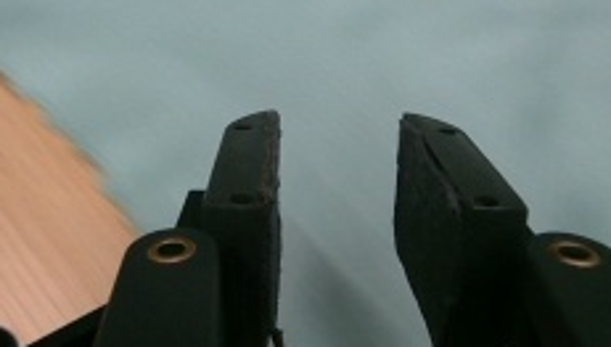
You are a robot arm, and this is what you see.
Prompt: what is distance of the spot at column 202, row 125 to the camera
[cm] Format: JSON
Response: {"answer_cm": 14.9}

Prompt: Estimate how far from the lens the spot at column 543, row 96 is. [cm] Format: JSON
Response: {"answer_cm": 15.3}

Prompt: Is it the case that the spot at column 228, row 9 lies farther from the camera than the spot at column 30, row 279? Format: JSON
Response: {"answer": true}

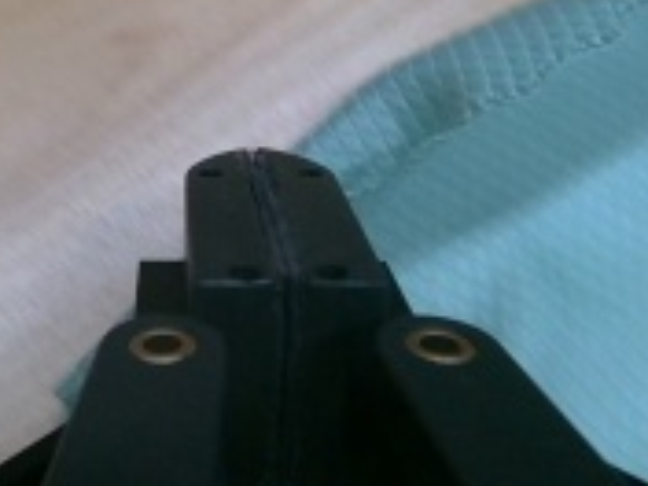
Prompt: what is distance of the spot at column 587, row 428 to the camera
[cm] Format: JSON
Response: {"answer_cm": 10.3}

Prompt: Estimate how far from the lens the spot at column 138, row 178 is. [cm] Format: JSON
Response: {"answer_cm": 12.4}

